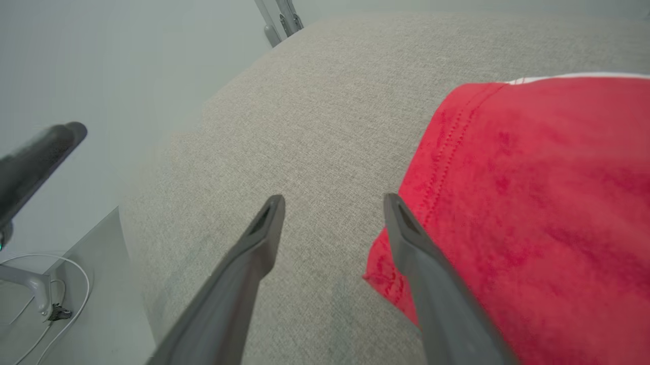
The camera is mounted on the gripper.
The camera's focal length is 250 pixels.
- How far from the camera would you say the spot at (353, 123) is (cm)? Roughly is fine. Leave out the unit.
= 23
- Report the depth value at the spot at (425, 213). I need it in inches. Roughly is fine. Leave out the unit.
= 4
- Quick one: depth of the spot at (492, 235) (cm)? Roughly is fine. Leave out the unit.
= 9
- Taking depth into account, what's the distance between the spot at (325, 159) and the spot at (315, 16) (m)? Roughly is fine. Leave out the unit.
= 0.90
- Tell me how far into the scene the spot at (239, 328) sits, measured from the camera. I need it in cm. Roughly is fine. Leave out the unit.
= 6
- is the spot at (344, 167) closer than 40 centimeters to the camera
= yes
